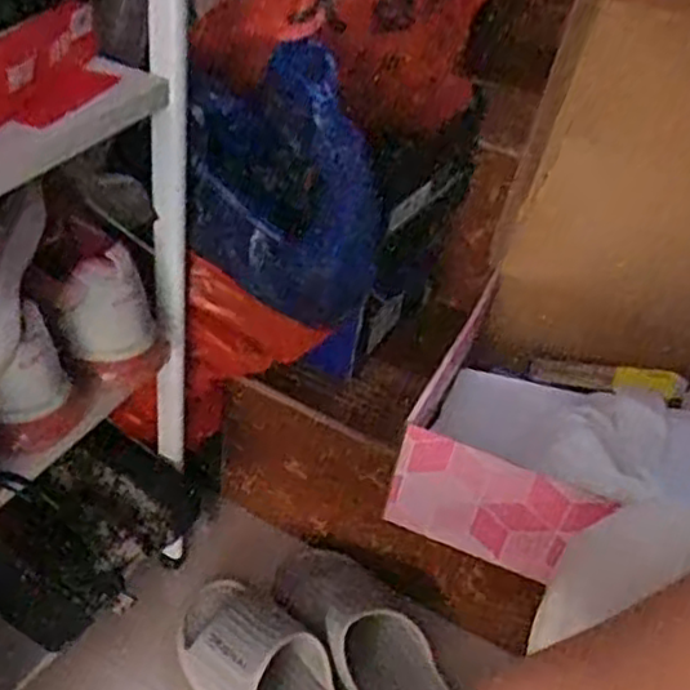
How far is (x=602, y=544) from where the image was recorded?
453 millimetres

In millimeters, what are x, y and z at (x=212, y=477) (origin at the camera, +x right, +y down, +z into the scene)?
(-139, 139, 855)

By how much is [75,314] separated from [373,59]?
280 millimetres

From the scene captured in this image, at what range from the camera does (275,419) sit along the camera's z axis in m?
0.810

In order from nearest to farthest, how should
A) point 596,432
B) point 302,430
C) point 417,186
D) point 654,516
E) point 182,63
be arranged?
point 654,516
point 182,63
point 596,432
point 417,186
point 302,430

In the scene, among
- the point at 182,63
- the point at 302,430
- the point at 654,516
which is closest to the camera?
the point at 654,516

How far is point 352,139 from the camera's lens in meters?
0.683

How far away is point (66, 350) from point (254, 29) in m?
0.254

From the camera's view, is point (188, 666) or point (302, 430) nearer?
point (188, 666)

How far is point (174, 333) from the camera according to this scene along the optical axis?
25.65 inches

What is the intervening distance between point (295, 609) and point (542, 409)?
11.52 inches

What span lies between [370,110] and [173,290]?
0.670 ft

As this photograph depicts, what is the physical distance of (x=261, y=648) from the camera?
723 millimetres

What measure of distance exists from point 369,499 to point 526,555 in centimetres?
20.4

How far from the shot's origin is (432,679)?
74.6cm

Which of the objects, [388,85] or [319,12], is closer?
[319,12]

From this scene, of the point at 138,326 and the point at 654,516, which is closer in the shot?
the point at 654,516

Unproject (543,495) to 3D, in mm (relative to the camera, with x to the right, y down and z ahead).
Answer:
(145, 112, 617)

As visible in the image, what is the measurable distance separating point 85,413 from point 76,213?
141 mm

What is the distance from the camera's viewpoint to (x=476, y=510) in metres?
0.653

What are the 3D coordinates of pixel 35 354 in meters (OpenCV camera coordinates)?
(-0.202, 0.006, 0.532)

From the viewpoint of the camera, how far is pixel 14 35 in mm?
473

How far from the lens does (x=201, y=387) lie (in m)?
0.751
